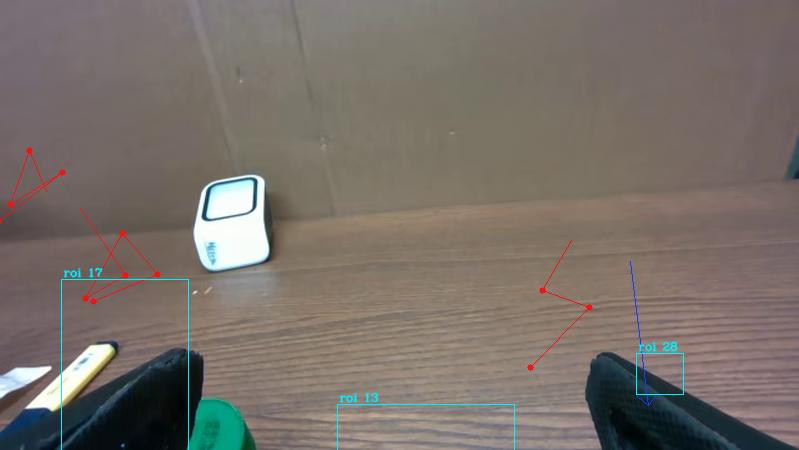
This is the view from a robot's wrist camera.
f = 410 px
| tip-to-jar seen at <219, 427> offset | 0.092 m left, 0.112 m down, 0.073 m forward |
